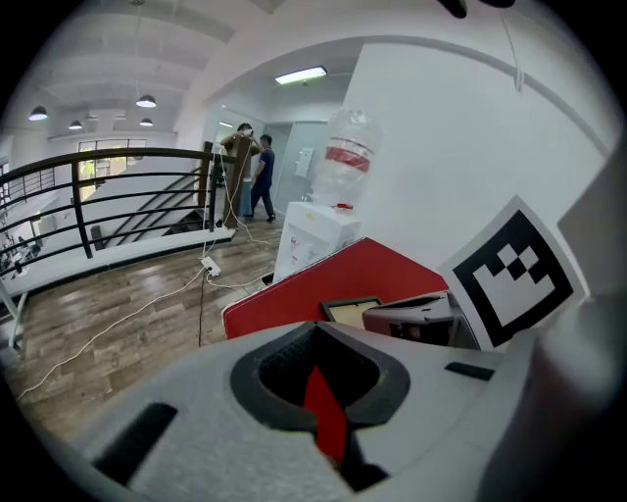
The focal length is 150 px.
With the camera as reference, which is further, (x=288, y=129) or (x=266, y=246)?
(x=288, y=129)

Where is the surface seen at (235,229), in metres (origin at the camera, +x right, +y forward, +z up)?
(-1.124, 1.982, 0.290)

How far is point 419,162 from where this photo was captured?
59.6 cm

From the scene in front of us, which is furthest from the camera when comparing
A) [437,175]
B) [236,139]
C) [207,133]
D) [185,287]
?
[207,133]

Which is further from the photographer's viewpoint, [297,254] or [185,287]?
[185,287]

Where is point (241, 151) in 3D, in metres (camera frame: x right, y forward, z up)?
(-0.856, 1.467, 1.174)

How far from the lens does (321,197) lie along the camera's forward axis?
2.091ft

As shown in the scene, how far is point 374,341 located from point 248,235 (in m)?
2.310

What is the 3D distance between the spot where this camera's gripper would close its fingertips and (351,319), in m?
0.168

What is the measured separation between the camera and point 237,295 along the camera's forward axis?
1.119 meters

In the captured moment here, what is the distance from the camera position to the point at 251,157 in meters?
1.711

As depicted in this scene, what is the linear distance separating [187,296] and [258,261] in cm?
83.7

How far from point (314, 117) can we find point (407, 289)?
4.050 m

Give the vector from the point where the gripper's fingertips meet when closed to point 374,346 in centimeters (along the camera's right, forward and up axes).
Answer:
(2.4, -4.3, 0.2)

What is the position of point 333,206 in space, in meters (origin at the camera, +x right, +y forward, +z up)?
(0.091, 0.652, 0.198)

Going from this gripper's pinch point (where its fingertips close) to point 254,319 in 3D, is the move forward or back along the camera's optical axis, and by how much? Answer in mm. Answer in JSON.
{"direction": "forward", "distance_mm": 95}

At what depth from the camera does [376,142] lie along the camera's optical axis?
21.25 inches

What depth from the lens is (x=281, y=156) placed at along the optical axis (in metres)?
3.529

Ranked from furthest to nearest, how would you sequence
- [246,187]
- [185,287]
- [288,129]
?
[288,129]
[246,187]
[185,287]

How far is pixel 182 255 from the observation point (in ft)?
4.184

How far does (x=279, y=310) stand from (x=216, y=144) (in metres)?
4.653

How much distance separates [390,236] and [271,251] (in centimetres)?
153.4

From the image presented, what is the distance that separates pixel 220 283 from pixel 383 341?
55.48 inches

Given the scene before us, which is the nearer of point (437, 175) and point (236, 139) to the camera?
point (437, 175)

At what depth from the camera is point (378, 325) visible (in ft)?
0.438

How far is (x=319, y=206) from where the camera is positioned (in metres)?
0.678

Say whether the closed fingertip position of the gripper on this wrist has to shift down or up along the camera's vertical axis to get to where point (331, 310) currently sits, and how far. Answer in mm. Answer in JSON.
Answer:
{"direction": "down", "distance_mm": 57}
